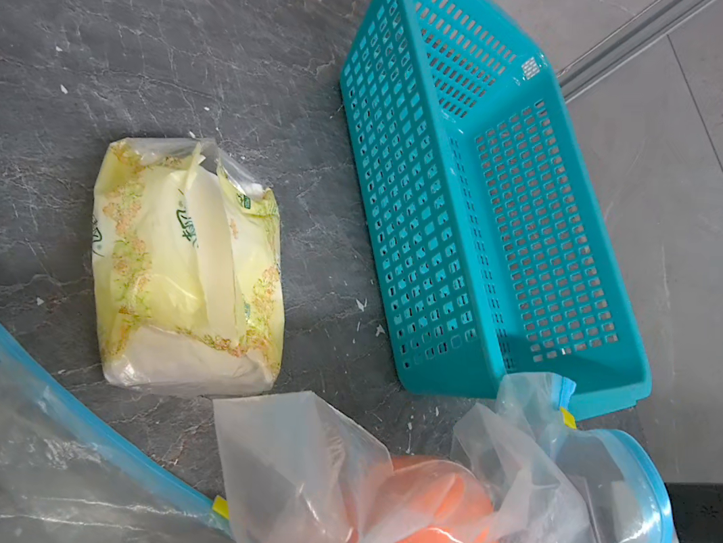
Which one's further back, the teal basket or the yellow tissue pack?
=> the teal basket
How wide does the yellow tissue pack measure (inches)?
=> 3.7in
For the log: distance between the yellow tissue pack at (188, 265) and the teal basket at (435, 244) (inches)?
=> 6.5in
